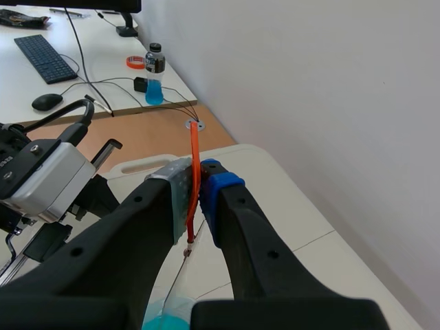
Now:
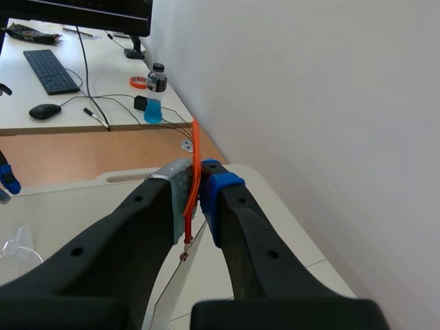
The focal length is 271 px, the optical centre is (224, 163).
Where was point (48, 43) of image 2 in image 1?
[37, 27]
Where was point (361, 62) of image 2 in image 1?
[364, 33]
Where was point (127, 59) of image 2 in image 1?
[120, 38]
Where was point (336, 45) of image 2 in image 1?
[338, 15]
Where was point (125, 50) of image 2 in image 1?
[117, 28]
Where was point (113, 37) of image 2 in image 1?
[104, 15]
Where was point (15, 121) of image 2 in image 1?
[20, 114]
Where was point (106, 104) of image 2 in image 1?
[106, 88]
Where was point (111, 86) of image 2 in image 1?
[108, 69]
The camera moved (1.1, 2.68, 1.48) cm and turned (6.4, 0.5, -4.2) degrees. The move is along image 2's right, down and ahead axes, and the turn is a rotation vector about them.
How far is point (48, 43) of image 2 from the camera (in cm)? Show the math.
In image 1: (37, 27)
Lens distortion: small
Without the rotation = (37, 27) rotated by (-6.4, -0.5, 4.2) degrees = (52, 50)
Shift in y = 50 − 43 = 7 px, too small to triangulate
Depth ≈ 131.3 cm
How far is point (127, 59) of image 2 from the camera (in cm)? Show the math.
In image 1: (120, 38)
Lens distortion: small
Without the rotation = (120, 38) rotated by (-6.4, -0.5, 4.2) degrees = (130, 66)
Shift in y = 66 − 59 = 7 px, too small to triangulate
Depth ≈ 141.6 cm
